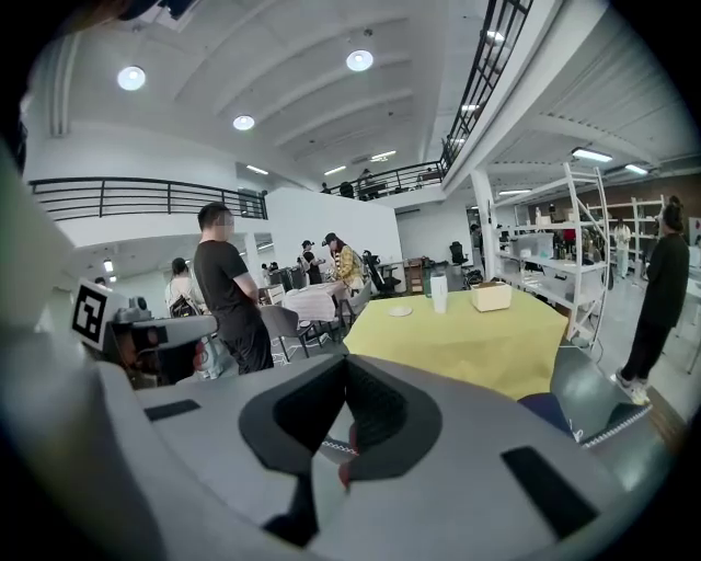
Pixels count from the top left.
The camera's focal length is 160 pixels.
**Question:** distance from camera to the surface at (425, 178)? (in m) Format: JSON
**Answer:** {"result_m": 4.97}

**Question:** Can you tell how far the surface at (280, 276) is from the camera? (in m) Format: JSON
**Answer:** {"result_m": 4.62}

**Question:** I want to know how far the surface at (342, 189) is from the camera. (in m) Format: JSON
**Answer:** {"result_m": 5.92}

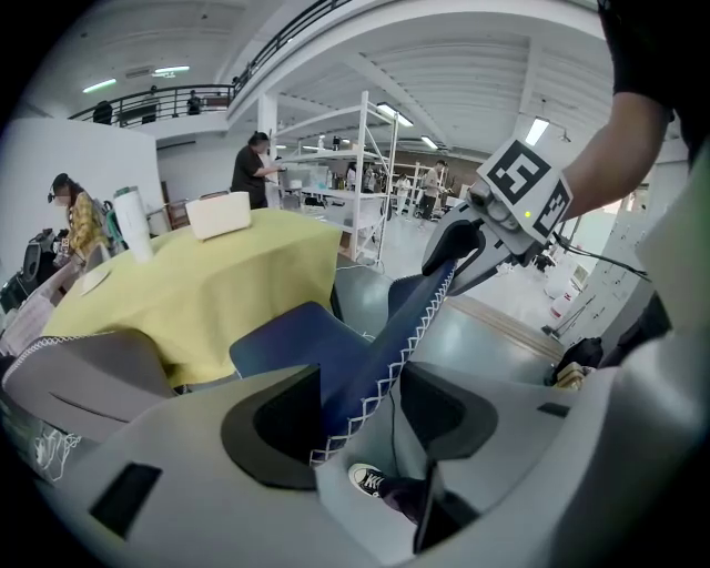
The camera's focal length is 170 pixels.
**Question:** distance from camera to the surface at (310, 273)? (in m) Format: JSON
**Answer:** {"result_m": 0.56}

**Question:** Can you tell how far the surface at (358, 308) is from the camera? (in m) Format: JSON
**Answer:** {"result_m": 1.31}

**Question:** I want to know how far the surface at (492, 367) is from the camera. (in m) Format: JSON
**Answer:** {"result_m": 0.91}

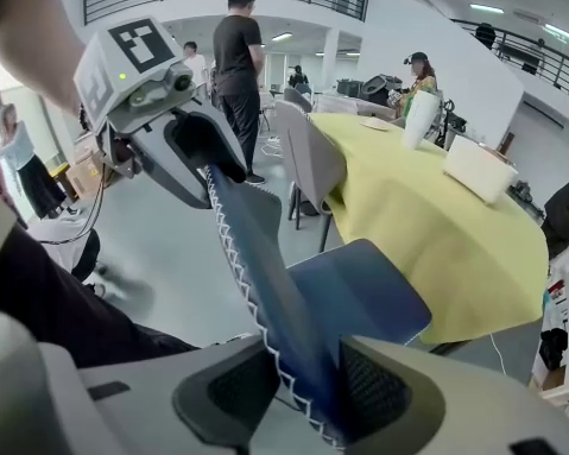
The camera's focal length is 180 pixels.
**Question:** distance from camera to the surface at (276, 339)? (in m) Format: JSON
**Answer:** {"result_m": 0.08}

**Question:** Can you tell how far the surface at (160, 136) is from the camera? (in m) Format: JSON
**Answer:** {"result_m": 0.14}

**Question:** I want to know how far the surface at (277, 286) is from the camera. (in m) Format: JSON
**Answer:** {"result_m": 0.10}

